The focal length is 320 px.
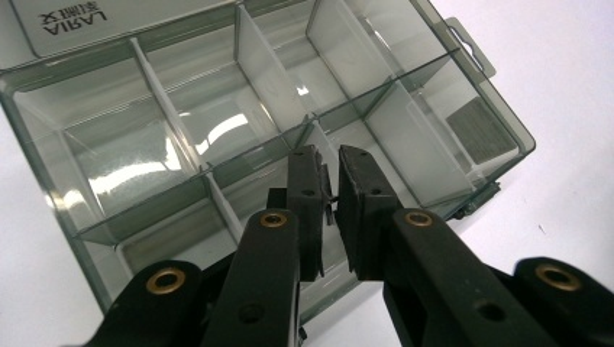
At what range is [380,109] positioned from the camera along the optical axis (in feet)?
0.546

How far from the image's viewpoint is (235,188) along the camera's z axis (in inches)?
6.11

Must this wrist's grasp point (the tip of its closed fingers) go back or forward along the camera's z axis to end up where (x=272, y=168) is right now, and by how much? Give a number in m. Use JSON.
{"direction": "forward", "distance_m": 0.051}

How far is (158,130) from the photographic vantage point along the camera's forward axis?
15.5cm

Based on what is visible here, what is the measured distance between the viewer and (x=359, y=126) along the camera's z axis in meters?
0.182

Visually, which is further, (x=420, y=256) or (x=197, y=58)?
(x=197, y=58)

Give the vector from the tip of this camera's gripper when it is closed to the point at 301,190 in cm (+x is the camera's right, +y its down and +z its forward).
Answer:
(-1.1, 0.2, -2.8)

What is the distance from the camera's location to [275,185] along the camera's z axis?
0.161 m

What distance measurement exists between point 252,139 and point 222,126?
0.017 m

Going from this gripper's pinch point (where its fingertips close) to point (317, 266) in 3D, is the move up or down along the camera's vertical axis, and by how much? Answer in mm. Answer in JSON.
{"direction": "down", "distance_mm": 23}

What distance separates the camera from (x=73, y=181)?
0.136 meters

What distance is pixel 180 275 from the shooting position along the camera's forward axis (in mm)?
61

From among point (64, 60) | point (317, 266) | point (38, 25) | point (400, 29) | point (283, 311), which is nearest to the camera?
point (283, 311)

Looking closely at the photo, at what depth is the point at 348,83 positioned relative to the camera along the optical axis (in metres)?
0.179

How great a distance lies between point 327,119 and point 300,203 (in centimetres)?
7.1

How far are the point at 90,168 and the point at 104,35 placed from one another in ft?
0.201

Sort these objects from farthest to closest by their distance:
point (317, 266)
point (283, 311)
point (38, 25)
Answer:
point (38, 25) > point (317, 266) > point (283, 311)

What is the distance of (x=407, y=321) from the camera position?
6.9 centimetres

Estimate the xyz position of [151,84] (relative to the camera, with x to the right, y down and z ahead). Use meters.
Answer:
(-0.069, -0.039, 0.138)

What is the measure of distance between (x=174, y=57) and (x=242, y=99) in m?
0.042

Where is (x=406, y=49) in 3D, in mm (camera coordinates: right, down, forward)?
(61, -76, 193)

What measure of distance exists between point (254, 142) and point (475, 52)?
13.4 centimetres

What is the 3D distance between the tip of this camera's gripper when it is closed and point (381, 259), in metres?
0.038

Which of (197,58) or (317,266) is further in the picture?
(197,58)

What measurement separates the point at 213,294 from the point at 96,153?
0.116m

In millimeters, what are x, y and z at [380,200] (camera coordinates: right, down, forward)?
(18, 7, 79)

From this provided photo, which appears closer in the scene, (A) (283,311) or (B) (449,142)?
(A) (283,311)
